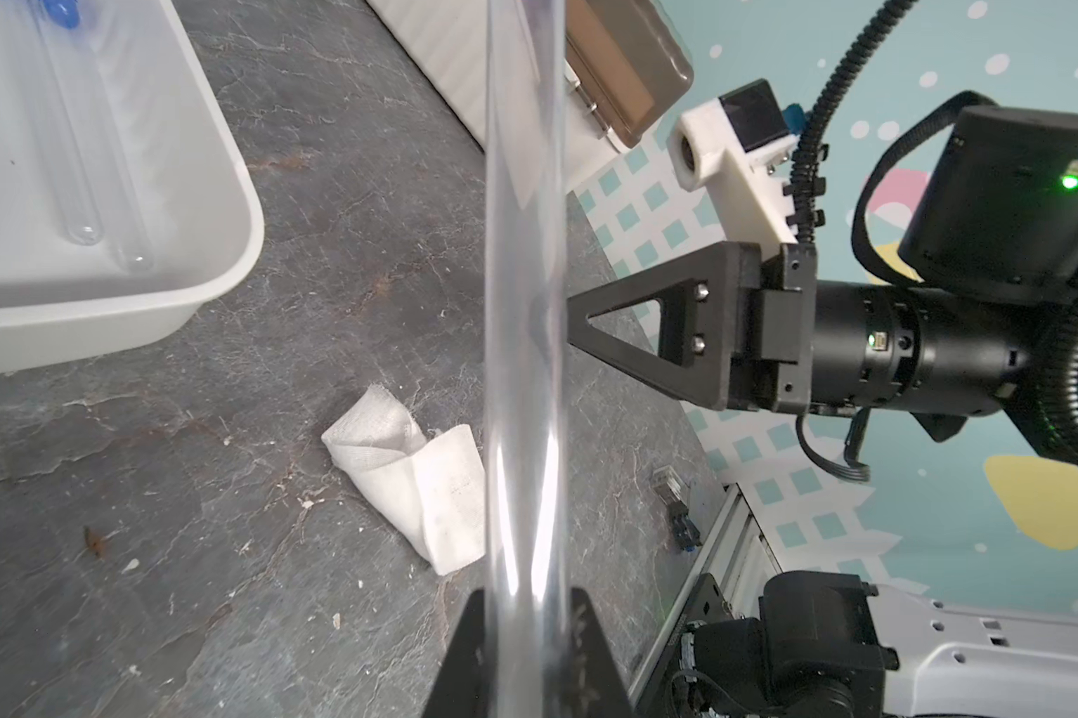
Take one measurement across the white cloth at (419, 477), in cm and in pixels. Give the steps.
True size ≈ 6.8 cm
Endpoints: (382, 514), (470, 428)
Size in pixels = √((470 - 382)² + (514 - 428)²) = 123 px
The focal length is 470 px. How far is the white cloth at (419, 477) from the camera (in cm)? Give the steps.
Distance from the camera = focal length · true size / size in pixels = 470 · 6.8 / 123 = 26.0 cm
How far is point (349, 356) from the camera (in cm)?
29.6
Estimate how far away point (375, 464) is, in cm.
26.3
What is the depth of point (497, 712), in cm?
6.5
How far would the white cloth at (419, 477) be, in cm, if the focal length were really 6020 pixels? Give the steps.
Distance from the camera = focal length · true size / size in pixels = 6020 · 6.8 / 123 = 332.8 cm
